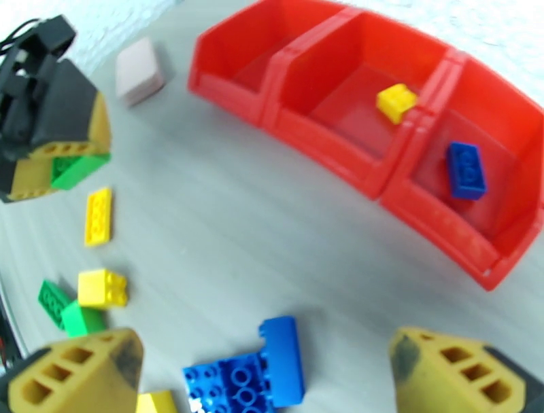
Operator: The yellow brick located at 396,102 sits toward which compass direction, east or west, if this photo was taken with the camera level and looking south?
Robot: west
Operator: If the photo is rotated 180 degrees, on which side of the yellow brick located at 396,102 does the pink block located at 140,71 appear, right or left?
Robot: right
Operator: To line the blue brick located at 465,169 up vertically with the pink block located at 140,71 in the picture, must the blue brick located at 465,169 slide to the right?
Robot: no
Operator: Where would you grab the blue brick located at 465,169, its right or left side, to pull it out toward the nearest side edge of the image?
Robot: right
